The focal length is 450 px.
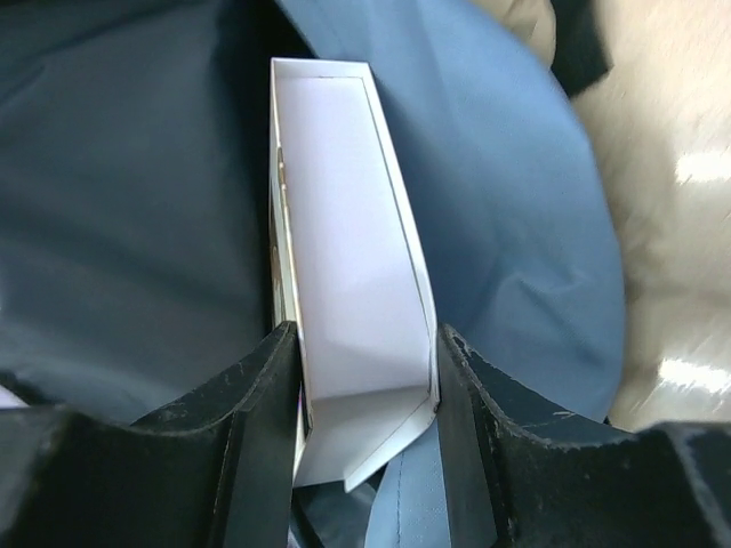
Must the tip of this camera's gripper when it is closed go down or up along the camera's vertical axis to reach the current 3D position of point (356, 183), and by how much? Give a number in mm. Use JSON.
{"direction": "up", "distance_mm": 52}

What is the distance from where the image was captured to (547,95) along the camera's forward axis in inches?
6.97

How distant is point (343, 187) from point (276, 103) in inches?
1.92

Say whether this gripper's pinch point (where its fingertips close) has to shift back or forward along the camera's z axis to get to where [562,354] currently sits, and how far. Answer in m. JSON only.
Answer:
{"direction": "forward", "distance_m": 0.028}

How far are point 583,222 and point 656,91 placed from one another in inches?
2.44

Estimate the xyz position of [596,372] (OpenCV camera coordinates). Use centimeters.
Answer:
(8.9, 3.7, 17.8)

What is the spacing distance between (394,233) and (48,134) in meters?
0.17

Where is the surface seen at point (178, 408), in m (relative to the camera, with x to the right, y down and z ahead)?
(-0.035, 0.023, 0.079)

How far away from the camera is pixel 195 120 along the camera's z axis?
0.23 m

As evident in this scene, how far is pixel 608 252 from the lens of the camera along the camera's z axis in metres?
0.18

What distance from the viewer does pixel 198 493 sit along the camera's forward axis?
5.8 centimetres

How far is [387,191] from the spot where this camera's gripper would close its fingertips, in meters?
0.05

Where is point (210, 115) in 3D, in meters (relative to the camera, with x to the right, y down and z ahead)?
(-0.085, -0.085, 0.230)

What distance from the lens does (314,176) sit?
156mm

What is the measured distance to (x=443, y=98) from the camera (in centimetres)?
19.0

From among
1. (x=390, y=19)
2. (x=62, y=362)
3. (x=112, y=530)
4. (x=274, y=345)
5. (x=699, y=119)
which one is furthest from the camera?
(x=62, y=362)

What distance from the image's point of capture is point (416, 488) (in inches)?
6.94

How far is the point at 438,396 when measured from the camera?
13.0 centimetres

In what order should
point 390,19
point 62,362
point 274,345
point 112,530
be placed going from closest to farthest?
point 112,530 < point 274,345 < point 390,19 < point 62,362

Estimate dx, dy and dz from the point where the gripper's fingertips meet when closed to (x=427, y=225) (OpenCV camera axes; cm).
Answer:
(2.4, -4.2, 4.6)

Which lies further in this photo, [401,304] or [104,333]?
[104,333]

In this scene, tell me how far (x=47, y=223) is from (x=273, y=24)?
0.15 meters

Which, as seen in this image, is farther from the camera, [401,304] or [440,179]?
[440,179]

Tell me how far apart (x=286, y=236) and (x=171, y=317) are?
13.1cm

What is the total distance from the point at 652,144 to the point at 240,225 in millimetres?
203

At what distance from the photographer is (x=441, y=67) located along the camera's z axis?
190 mm

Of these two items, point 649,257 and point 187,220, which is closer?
point 649,257
